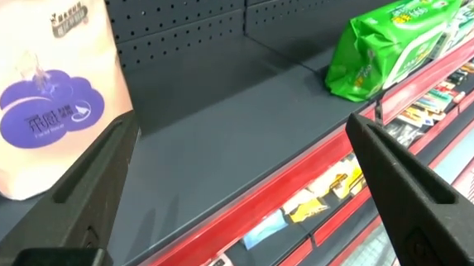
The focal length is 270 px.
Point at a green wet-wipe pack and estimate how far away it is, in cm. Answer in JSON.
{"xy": [386, 43], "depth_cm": 33.1}
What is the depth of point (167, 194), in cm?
29.4
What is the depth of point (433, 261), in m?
0.07
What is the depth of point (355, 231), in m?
1.09
